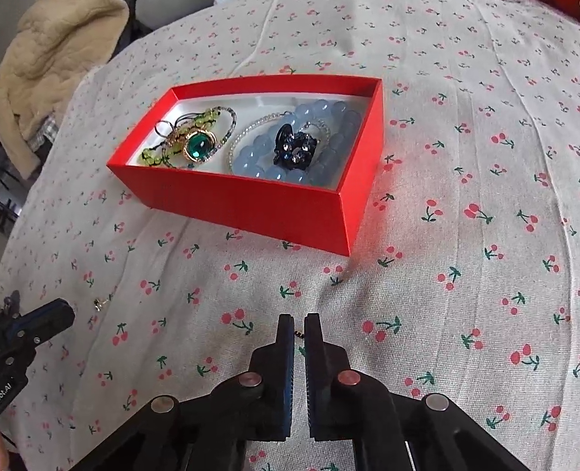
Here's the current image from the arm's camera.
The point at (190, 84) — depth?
approx. 20.2 cm
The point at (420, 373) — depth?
approx. 10.8 cm
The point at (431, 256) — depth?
approx. 13.3 cm
